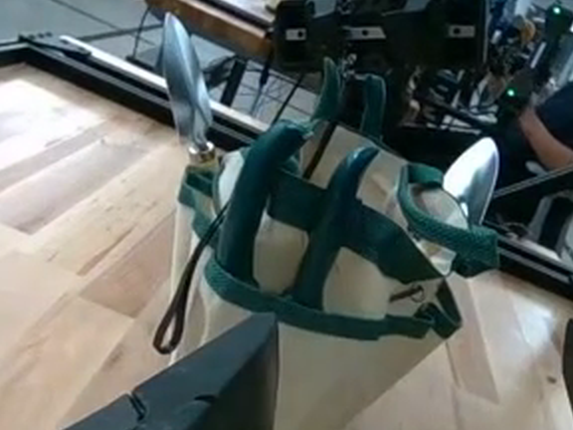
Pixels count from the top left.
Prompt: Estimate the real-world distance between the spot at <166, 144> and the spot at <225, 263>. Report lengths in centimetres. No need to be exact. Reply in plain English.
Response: The straight-line distance between the spot at <166, 144> and the spot at <225, 263> is 38 centimetres.

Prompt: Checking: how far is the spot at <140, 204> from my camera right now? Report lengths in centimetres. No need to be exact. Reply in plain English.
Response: From where the picture was taken, the spot at <140, 204> is about 49 centimetres away.

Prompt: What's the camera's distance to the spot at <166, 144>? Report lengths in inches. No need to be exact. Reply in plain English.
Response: Seen from the camera, the spot at <166, 144> lies at a depth of 24 inches.

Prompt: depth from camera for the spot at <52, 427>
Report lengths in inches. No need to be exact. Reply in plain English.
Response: Measured from the camera, the spot at <52, 427> is 11 inches away.

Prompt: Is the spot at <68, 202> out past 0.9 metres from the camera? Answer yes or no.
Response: no

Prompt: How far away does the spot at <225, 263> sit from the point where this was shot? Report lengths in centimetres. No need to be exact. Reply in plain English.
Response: The spot at <225, 263> lies at roughly 25 centimetres from the camera.

